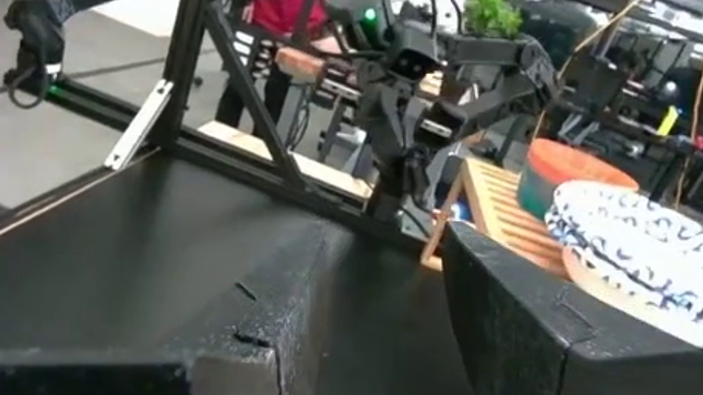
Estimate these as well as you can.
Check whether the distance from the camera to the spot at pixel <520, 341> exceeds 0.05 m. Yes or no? Yes
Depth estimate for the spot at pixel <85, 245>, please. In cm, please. 54.6
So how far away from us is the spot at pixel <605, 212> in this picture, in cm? 49.4
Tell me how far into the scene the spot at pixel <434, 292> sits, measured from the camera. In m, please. 0.699
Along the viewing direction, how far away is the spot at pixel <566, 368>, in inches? 2.4
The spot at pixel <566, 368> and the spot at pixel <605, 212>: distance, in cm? 48.9
